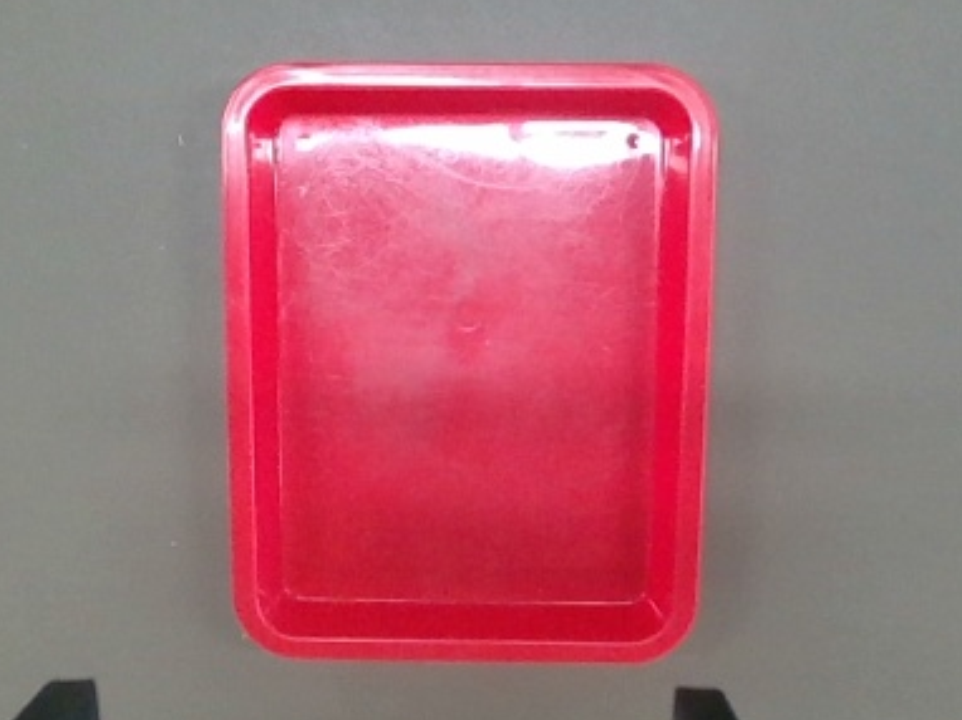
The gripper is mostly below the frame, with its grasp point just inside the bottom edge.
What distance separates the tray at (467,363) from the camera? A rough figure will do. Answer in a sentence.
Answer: The camera is 56 cm from the tray.
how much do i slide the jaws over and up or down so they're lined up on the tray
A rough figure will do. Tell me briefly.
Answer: About 2 cm right and 1 cm up.
